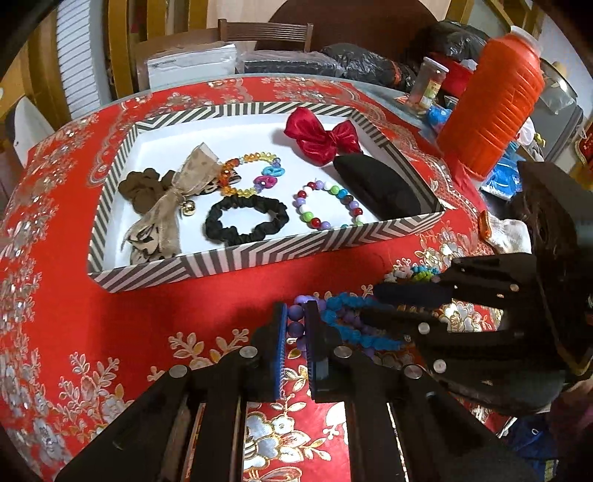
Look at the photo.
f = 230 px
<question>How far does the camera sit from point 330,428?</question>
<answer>Roughly 12.0 centimeters from the viewpoint.</answer>
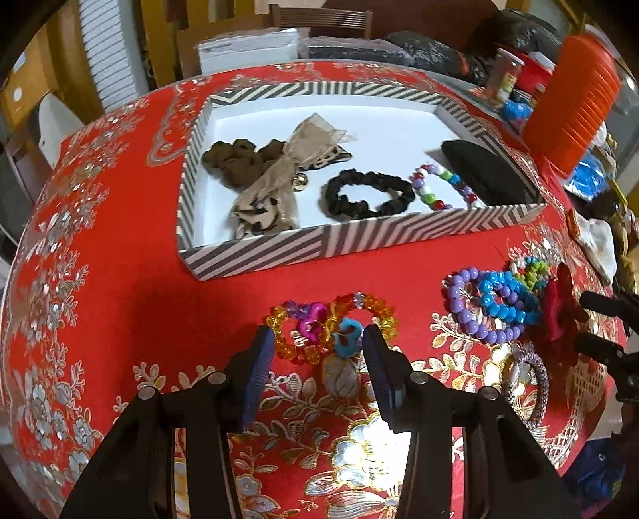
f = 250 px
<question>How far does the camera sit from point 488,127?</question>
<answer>Roughly 31.9 centimeters from the viewpoint.</answer>
